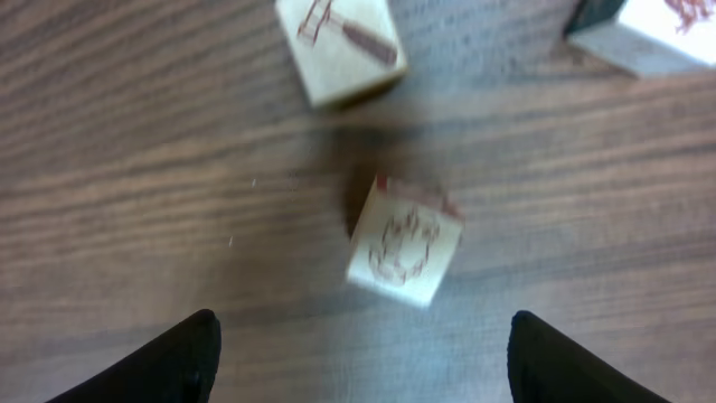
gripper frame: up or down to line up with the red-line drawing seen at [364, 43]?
Up
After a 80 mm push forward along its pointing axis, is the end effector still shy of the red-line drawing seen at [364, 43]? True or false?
False
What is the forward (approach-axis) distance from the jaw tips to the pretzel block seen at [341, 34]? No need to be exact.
About 4 cm
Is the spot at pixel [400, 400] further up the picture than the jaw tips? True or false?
False
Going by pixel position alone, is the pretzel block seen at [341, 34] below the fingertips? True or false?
False
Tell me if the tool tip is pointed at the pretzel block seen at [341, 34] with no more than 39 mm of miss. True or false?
False
